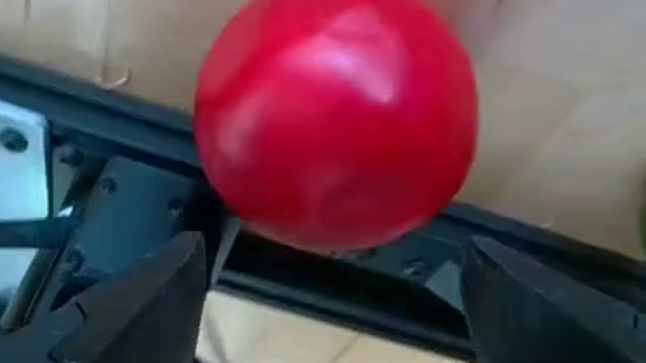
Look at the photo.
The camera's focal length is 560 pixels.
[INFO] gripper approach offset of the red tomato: 1.5 centimeters
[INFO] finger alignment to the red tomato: right: 0.2 centimeters / up: 2.9 centimeters
